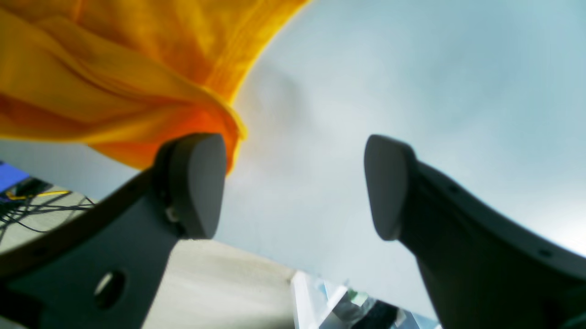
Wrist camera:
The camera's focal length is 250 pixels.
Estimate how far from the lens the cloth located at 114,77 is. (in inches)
approx. 6.2 in
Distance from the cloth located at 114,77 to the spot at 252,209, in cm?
approx. 13.5 cm
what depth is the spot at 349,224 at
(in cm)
approx. 23.2 cm
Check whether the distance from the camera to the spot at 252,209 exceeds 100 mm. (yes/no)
yes
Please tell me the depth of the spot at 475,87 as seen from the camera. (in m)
approx. 0.212 m
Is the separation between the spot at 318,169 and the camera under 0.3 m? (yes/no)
yes
